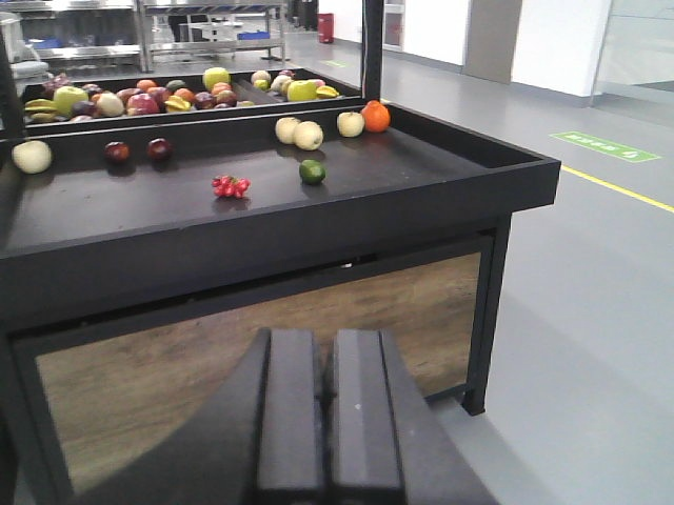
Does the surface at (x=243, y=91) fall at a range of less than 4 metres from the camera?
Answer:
Yes.
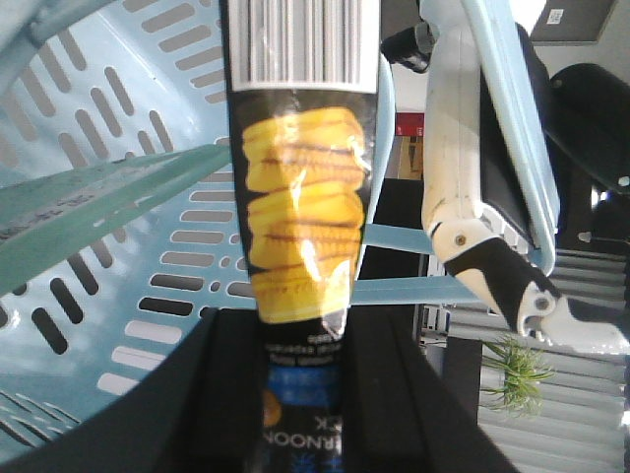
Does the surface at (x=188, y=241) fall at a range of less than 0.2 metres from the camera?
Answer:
No.
